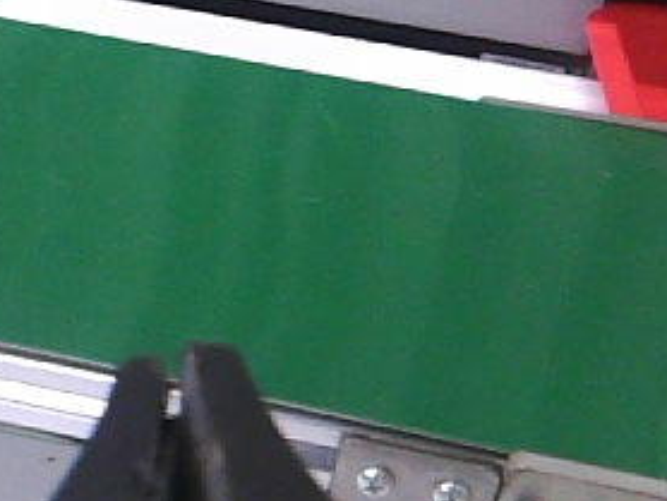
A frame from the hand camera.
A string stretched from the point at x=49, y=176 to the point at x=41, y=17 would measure 24.2 centimetres.
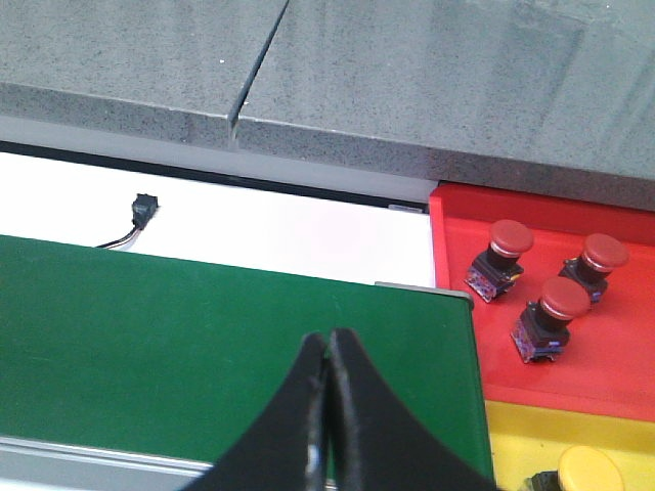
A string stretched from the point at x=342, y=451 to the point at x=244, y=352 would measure 27.0 centimetres.
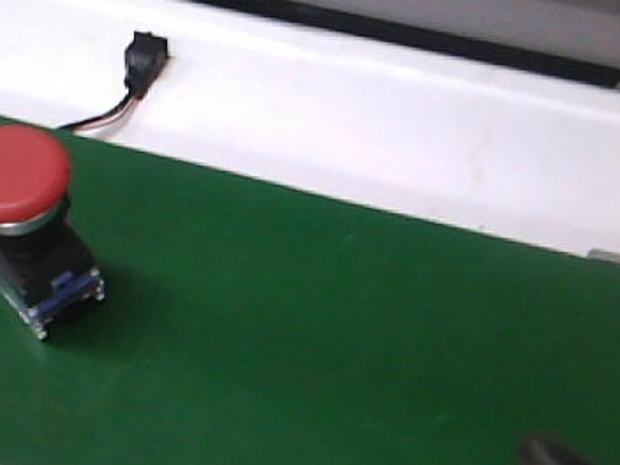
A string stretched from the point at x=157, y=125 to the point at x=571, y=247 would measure 21.9 centimetres.
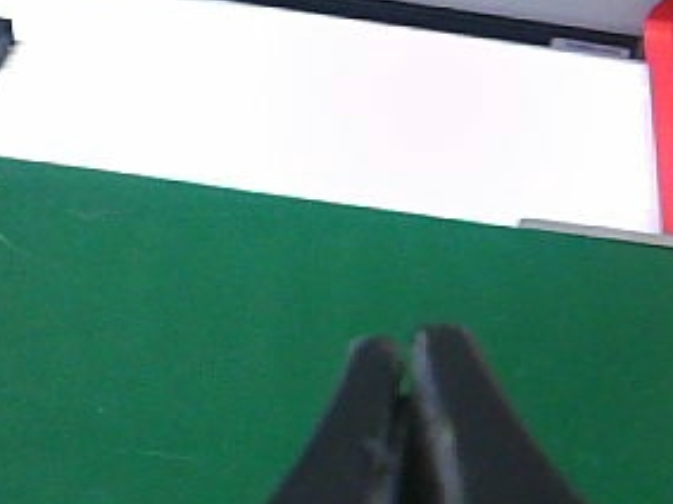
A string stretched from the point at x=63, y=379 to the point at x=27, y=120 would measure 19.0 centimetres.
